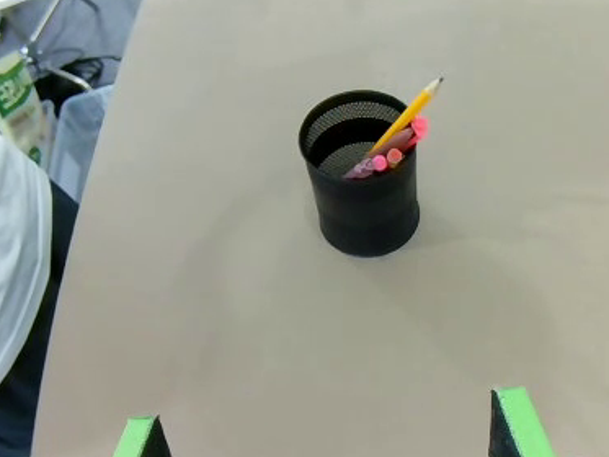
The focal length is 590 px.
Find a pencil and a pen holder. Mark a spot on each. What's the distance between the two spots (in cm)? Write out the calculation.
Pencil: at (402, 121), depth ≈ 35.6 cm
Pen holder: at (369, 216), depth ≈ 41.8 cm
Offset in the image plane ≈ 5.7 cm
Depth offset = 41.8 − 35.6 = 6.2 cm
Distance = √(offset in the image plane² + depth offset²) = √(5.7² + 6.2²) = 8.4 cm
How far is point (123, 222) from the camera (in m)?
0.519
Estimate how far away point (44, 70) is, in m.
2.057
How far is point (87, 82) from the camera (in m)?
1.951
